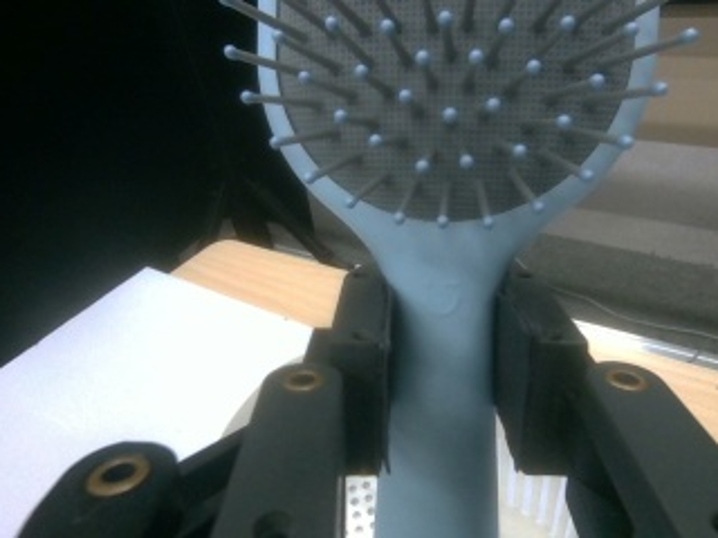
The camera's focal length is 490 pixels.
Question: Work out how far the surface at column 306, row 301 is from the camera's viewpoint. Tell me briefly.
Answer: About 48.0cm from the camera.

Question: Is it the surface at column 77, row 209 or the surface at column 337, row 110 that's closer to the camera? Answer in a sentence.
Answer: The surface at column 337, row 110 is closer to the camera.

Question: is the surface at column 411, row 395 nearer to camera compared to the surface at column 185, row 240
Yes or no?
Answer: yes

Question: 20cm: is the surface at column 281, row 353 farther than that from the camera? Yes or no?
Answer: yes

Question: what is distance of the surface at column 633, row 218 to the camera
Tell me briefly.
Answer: Roughly 166.0cm.

